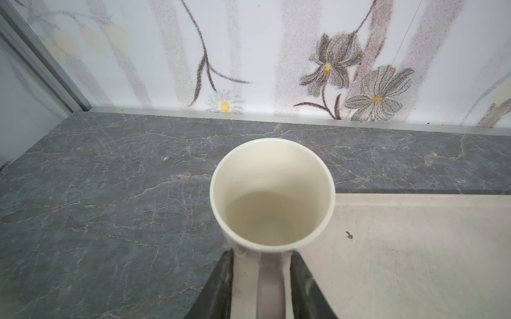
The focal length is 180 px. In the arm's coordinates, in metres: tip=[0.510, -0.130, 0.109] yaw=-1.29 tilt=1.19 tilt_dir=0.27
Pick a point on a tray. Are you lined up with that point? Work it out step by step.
Tray: pixel (415, 248)
Spot straight below the gripper: (258, 286)
Offset right in the image ≈ 0.157 m
Offset up in the image ≈ 0.028 m
Image right, in the arm's axes = (cos(yaw), sin(yaw)) = (cos(-1.29), sin(-1.29)) = (0.277, -0.961)
Image up, in the arm's axes = (-sin(yaw), cos(yaw)) = (0.961, 0.277)
Move = offset right × image right + offset up × image up = 0.157 × (0.277, -0.961) + 0.028 × (0.961, 0.277) = (0.070, -0.143) m
Target = tip + move = (0.510, -0.130) + (0.070, -0.143) = (0.580, -0.273) m
Distance to move = √(0.070² + (-0.143)²) = 0.159 m
Lined up (within 0.02 m)? 0.159 ≥ 0.02, so no
